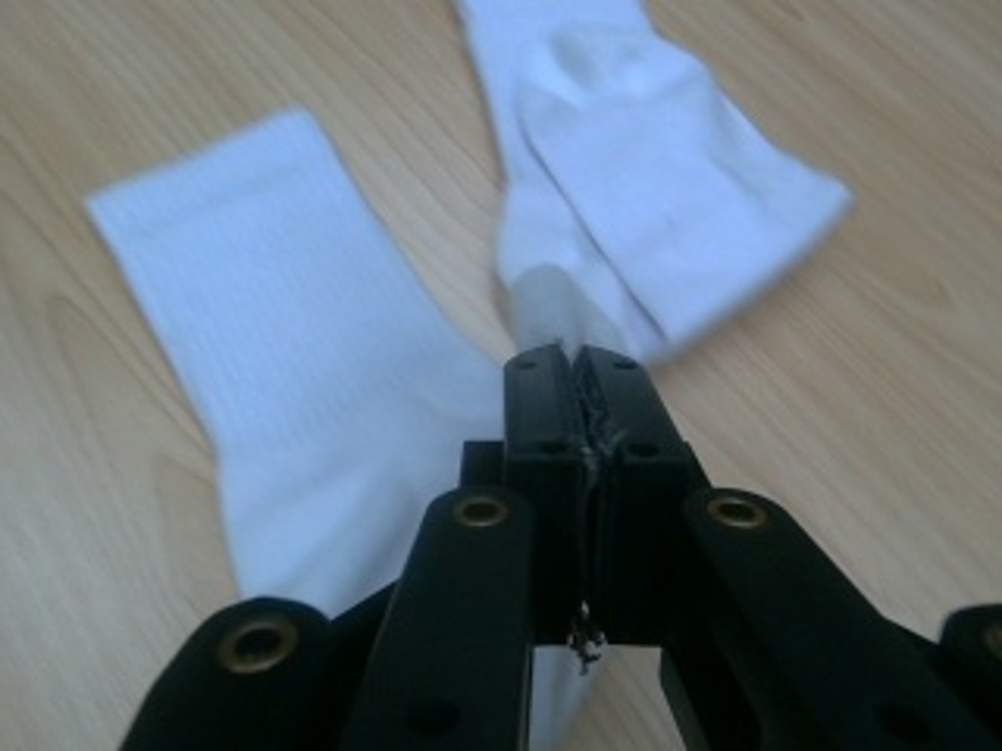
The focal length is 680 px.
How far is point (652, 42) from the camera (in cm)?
23.1
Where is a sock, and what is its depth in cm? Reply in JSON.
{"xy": [342, 389], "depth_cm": 18.5}
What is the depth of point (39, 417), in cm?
17.5
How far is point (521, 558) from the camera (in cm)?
6.5
